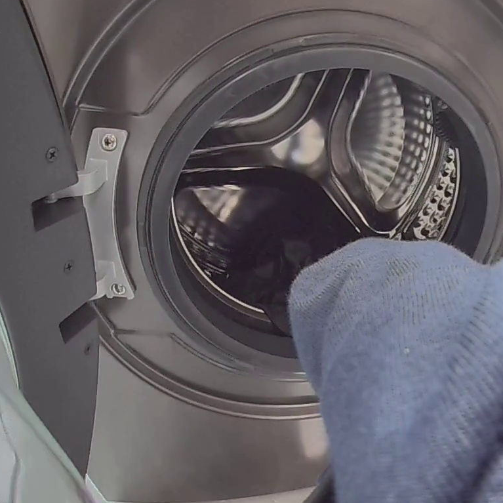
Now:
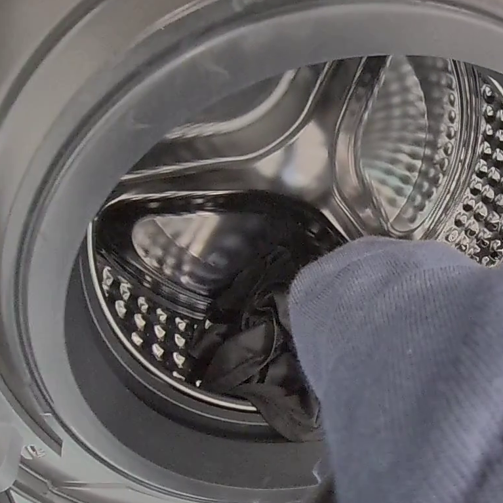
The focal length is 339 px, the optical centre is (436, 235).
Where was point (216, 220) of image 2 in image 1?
[239, 192]
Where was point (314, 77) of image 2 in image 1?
[316, 82]
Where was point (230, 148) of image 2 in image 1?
[252, 135]
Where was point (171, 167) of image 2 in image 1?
[209, 149]
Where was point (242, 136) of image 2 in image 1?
[261, 126]
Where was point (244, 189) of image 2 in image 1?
[262, 165]
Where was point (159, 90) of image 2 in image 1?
[244, 82]
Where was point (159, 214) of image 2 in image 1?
[196, 186]
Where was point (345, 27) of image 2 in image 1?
[312, 60]
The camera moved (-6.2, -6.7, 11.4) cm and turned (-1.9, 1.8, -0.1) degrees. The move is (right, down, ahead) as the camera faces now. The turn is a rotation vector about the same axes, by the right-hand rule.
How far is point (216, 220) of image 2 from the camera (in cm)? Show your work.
In image 1: (239, 192)
Lens distortion: too large to triangulate
Depth by eye ≈ 35.3 cm
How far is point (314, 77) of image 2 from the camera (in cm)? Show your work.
In image 1: (316, 82)
Lens distortion: too large to triangulate
Depth by eye ≈ 31.9 cm
